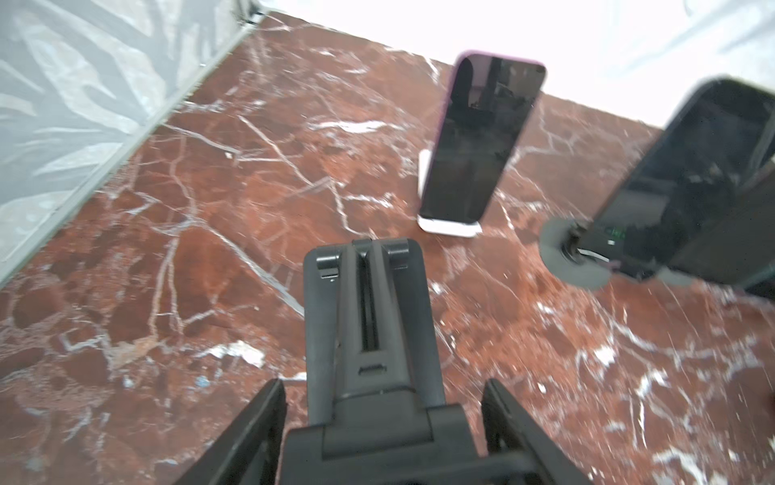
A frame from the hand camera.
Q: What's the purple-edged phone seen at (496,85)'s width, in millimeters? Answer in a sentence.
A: The estimated width of the purple-edged phone seen at (496,85) is 66mm.
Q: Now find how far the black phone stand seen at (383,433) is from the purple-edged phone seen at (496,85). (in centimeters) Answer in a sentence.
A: The straight-line distance between the purple-edged phone seen at (496,85) and the black phone stand seen at (383,433) is 22.4cm.
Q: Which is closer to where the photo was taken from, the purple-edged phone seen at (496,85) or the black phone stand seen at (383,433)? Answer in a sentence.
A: Of the purple-edged phone seen at (496,85) and the black phone stand seen at (383,433), the camera is closer to the black phone stand.
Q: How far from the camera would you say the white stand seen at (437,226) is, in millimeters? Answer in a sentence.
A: The estimated depth of the white stand seen at (437,226) from the camera is 297mm.
